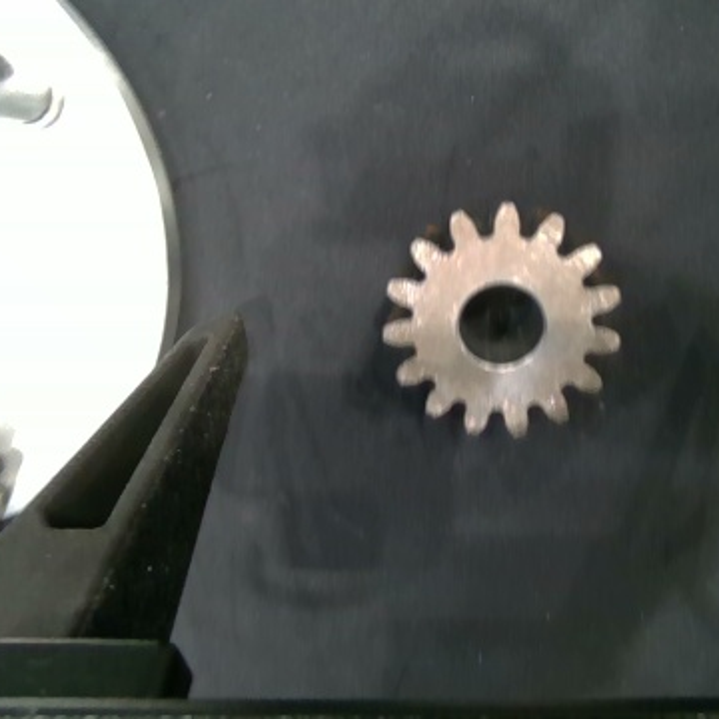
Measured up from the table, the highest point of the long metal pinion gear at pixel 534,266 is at 2.4 centimetres.
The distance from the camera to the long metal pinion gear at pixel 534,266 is 11.1 centimetres.
